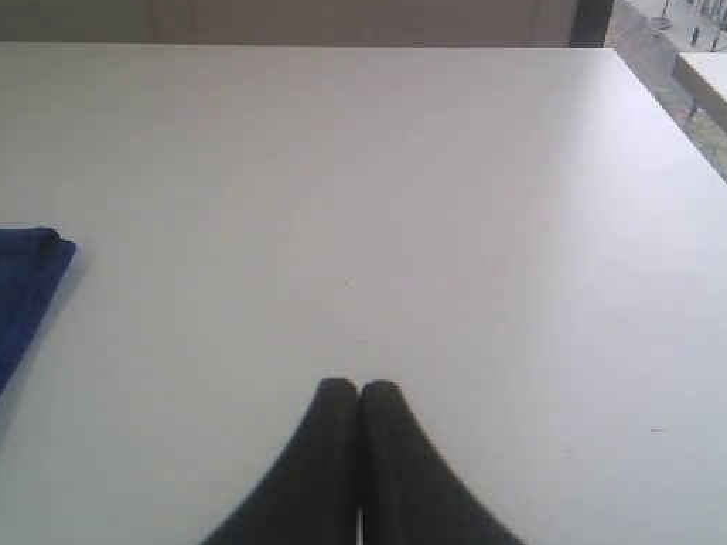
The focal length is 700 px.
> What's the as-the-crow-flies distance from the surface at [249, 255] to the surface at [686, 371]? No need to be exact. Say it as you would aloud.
twenty-four centimetres
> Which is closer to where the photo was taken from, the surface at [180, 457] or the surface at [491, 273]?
the surface at [180, 457]
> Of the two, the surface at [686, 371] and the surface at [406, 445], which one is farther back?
the surface at [686, 371]
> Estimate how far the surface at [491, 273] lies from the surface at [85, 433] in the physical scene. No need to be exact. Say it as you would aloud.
twenty-three centimetres
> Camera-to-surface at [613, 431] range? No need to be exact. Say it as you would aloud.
thirty-two centimetres
